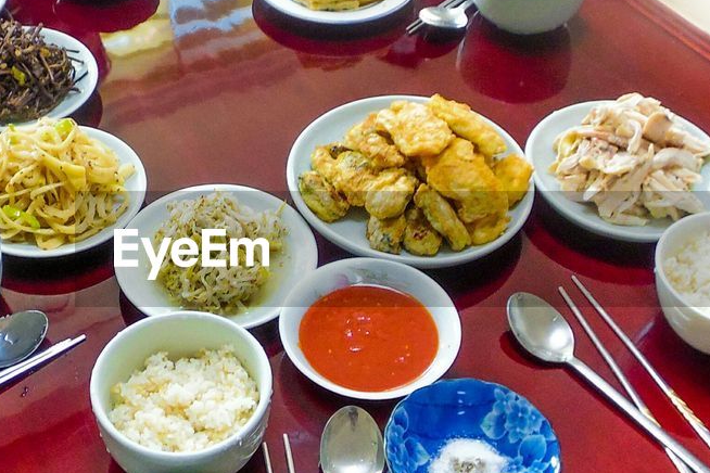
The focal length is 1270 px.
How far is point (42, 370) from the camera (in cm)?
77.4
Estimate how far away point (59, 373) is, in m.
0.771
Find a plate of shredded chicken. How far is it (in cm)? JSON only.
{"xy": [626, 167], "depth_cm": 83.4}
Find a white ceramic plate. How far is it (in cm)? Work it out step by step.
Position in the image: (356, 218)
Edge pixels: (292, 149), (501, 246)
Size in pixels = sqrt((501 - 292)^2 + (246 - 149)^2) = 230 px
Physical size ≈ 16.0 cm
Depth = focal length * physical size / size in pixels = 1270 * 16.0 / 230 = 88.3 cm
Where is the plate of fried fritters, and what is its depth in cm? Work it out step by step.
Position in the image: (410, 179)
Edge pixels: (288, 163), (532, 195)
Size in pixels = sqrt((532 - 288)^2 + (195 - 163)^2) = 246 px
Physical size ≈ 16.3 cm
Depth = focal length * physical size / size in pixels = 1270 * 16.3 / 246 = 84.2 cm
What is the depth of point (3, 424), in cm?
74.4
